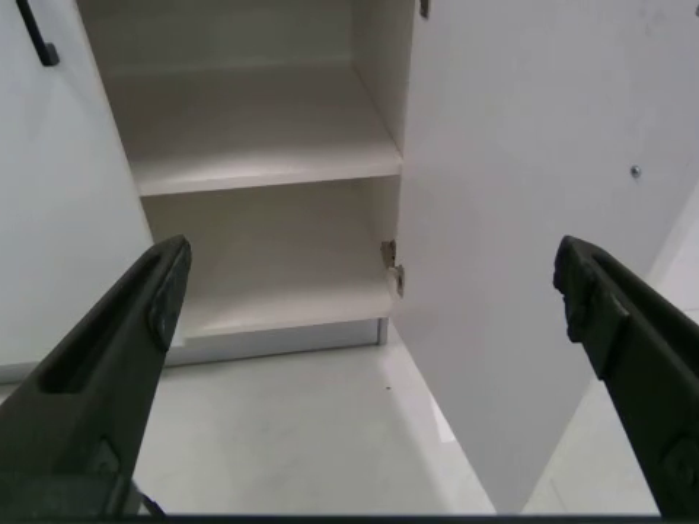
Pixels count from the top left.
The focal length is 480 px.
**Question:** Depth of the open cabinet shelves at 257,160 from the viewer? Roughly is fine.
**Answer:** 67 centimetres.

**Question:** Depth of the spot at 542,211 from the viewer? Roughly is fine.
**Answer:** 38 centimetres.

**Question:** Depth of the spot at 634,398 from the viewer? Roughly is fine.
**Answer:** 9 centimetres.

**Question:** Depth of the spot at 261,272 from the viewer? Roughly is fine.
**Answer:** 89 centimetres.

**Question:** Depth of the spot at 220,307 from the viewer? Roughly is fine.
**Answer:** 83 centimetres.

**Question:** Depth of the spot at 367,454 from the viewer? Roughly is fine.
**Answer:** 75 centimetres.

